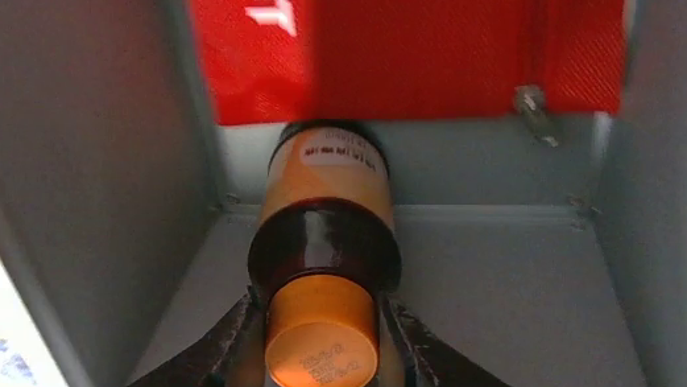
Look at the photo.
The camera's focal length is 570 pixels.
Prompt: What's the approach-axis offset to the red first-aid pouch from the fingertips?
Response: 3.0 in

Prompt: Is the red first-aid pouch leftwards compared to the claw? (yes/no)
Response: no

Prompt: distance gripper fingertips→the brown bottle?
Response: 0.6 in

